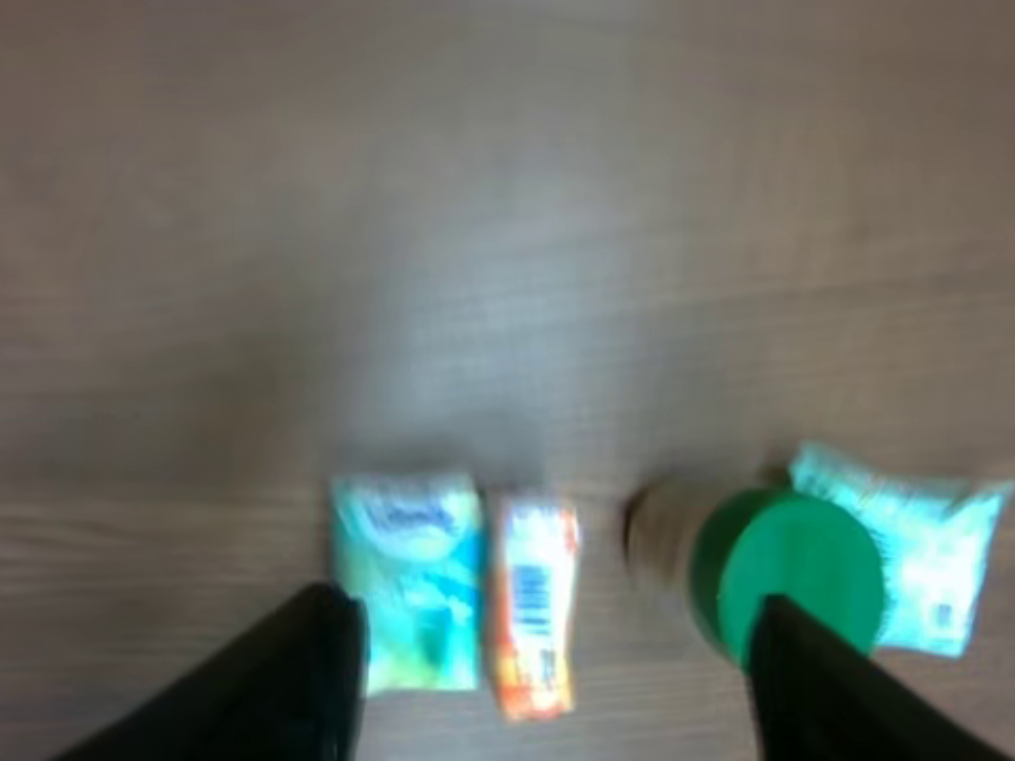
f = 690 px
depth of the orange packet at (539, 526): 23 centimeters.
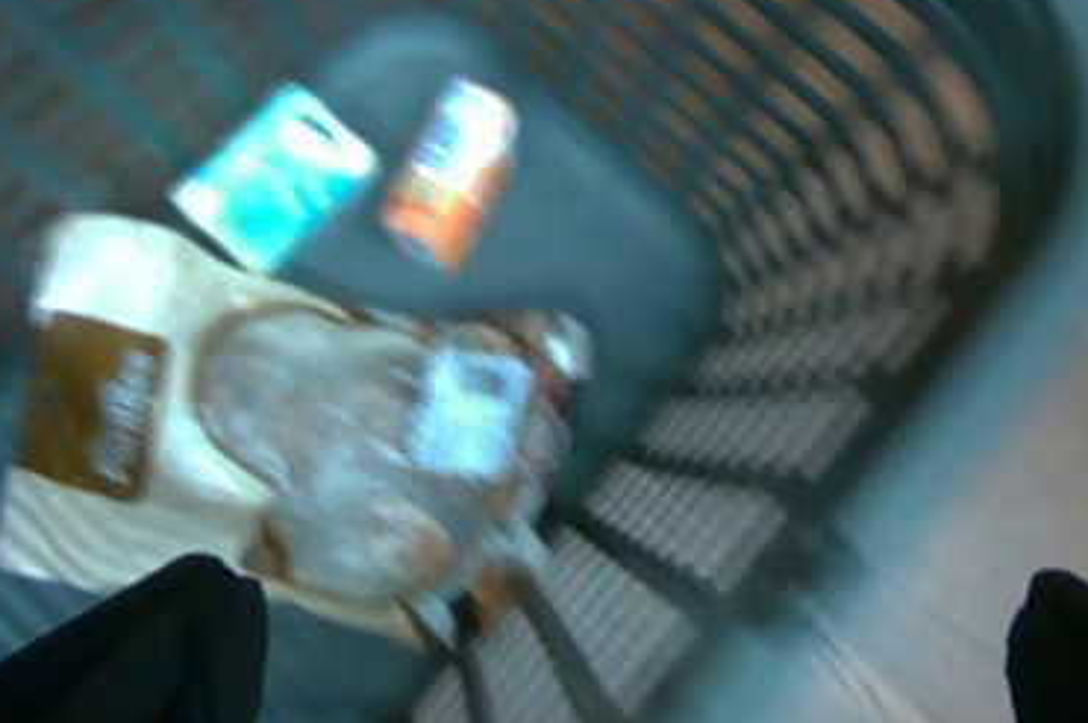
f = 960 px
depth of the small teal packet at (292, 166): 42 centimeters.
